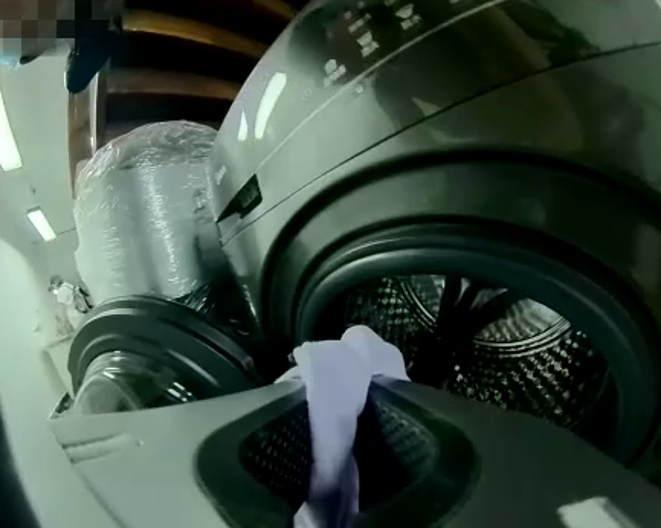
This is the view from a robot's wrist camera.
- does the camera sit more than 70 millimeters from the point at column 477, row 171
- Yes
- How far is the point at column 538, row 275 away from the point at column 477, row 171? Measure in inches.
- 2.4 inches
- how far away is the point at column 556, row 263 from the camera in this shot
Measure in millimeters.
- 83 millimeters
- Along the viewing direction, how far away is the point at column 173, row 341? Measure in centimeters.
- 28.8 centimeters
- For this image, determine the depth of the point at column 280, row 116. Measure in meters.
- 0.164 meters
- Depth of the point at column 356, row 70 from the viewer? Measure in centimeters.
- 11.0 centimeters
